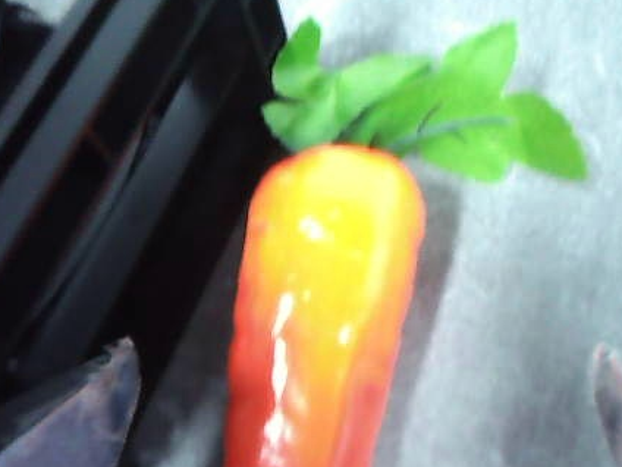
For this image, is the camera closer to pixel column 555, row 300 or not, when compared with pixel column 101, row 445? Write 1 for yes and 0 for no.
0
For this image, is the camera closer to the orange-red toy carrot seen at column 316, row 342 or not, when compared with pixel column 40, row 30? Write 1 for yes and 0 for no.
1
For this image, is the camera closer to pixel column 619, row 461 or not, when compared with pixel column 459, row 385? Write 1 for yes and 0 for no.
1
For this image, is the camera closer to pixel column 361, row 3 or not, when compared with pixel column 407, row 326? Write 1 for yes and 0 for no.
0
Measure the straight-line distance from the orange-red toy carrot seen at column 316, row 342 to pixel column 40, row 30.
About 13.1 centimeters
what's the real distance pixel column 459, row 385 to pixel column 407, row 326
About 1.9 centimeters
